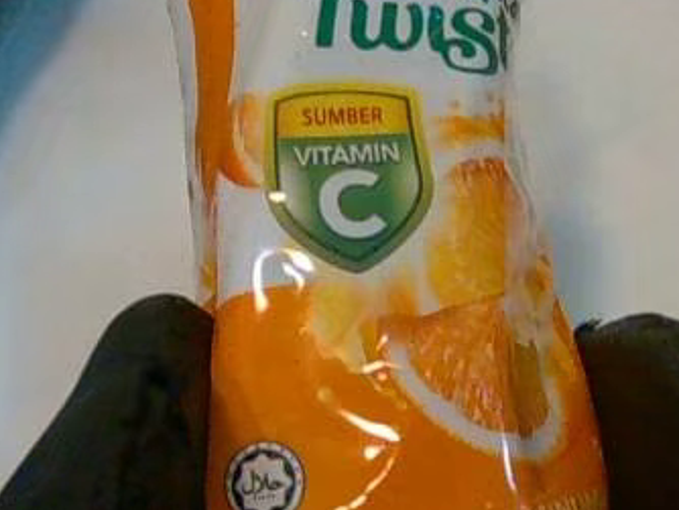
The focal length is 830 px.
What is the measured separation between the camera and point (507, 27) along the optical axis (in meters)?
0.104

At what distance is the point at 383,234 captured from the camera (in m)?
0.087

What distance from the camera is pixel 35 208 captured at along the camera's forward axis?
221 millimetres

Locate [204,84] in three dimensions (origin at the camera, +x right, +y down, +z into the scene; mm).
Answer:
(-17, -21, 103)

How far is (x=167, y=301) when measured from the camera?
0.309 ft

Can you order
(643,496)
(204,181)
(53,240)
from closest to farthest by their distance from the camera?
(643,496) < (204,181) < (53,240)

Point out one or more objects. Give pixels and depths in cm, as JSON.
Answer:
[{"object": "orange drink bottle", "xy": [383, 259], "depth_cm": 8.6}]

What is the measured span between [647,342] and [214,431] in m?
0.045

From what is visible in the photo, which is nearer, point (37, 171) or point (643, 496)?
point (643, 496)

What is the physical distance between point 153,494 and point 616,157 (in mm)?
158

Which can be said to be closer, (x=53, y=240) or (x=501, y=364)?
(x=501, y=364)

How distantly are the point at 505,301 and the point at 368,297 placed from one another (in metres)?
0.014

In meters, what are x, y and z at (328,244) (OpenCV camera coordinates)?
(-0.001, -0.001, 0.088)

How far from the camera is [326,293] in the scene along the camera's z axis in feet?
0.281

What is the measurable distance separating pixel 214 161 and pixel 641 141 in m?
0.133

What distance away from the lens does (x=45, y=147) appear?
23.4 centimetres

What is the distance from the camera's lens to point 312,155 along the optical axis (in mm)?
92

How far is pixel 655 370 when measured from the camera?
0.262 feet
